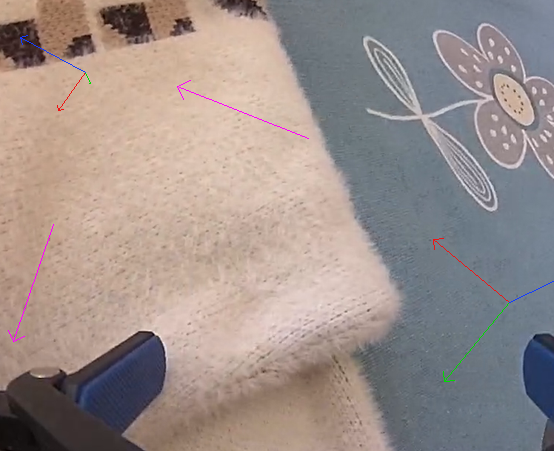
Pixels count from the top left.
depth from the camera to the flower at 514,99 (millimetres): 397
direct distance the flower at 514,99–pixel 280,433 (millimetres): 329
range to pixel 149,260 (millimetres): 168
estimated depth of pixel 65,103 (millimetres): 171
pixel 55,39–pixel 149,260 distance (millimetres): 83
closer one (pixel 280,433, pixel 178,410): pixel 178,410
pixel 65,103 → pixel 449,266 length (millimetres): 204
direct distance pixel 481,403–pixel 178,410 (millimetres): 171
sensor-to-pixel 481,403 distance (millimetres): 257
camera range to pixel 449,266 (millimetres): 280
